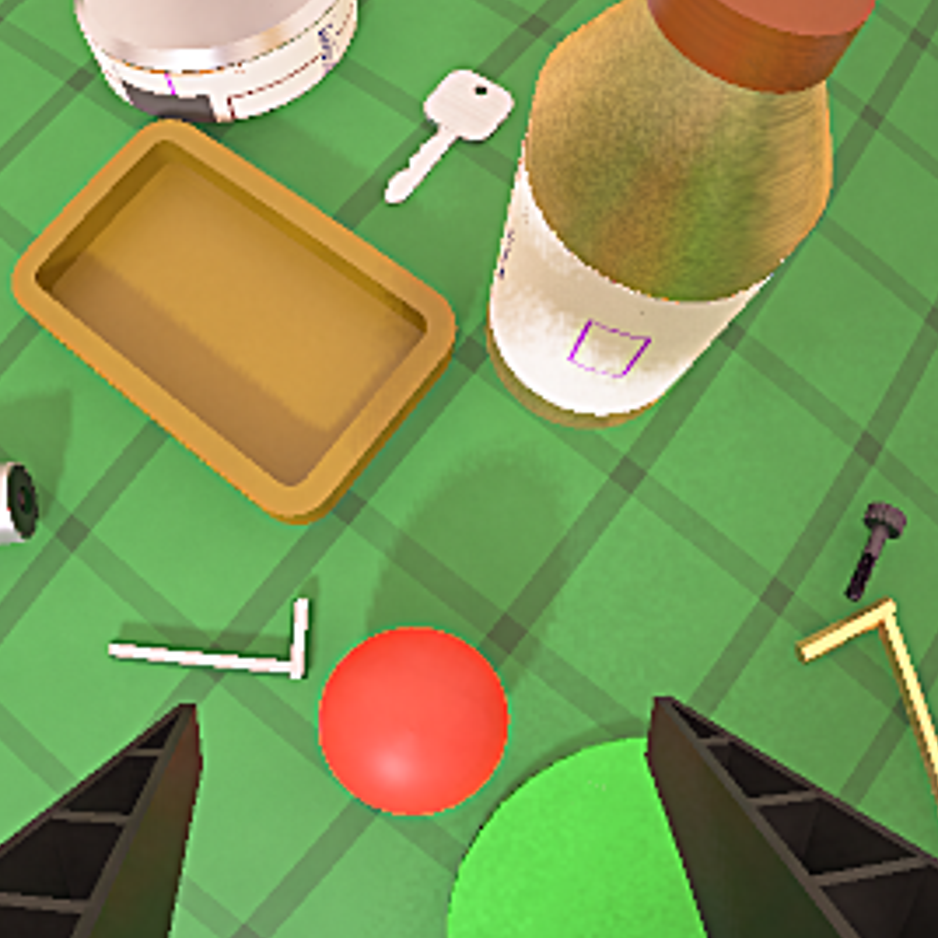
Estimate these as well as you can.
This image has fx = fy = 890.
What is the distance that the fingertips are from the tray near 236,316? 131mm from the fingertips.
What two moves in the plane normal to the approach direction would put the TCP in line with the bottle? Shift it 34mm right and 99mm up.
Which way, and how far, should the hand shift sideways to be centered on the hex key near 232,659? Estimate: 44mm left.
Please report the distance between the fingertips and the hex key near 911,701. It measures 148mm.
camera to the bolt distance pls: I'd estimate 214mm.
